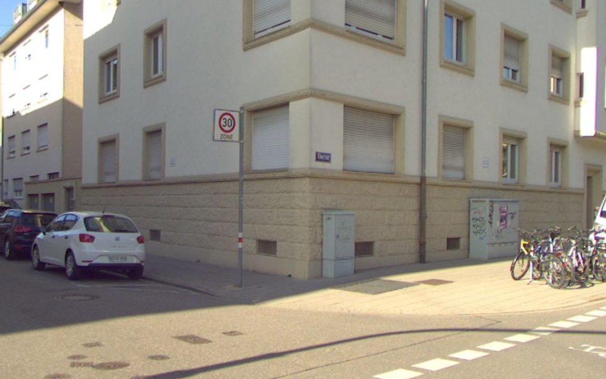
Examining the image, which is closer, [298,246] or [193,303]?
[193,303]

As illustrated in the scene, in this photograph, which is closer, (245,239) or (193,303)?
(193,303)

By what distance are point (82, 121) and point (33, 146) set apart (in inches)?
563

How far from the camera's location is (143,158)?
19.6 metres

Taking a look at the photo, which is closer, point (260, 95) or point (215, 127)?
point (215, 127)

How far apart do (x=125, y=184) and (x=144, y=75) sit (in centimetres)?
360

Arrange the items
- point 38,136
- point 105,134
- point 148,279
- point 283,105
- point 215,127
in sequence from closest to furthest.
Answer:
1. point 215,127
2. point 148,279
3. point 283,105
4. point 105,134
5. point 38,136

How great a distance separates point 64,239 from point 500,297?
8.56 metres

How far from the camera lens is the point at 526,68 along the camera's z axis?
860 inches

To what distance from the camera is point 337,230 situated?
44.7 ft

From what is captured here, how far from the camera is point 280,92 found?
14.2 meters

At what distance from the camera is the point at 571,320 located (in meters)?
9.19

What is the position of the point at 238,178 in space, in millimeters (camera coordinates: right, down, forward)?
(-1593, -255, 15477)

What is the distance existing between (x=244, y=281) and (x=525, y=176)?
12254 millimetres

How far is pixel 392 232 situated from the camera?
15.8 m

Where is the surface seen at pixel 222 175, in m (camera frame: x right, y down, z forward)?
(-2.04, -0.35, 15.96)

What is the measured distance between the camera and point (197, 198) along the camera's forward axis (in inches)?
671

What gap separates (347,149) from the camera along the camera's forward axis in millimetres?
14752

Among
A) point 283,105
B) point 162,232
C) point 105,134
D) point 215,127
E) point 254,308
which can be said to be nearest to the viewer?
point 254,308

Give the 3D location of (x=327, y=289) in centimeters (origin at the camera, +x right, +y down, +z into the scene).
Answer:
(41, 175, 1180)

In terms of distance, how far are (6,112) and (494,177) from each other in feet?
112

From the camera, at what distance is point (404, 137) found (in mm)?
16166

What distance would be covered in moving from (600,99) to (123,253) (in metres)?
19.0
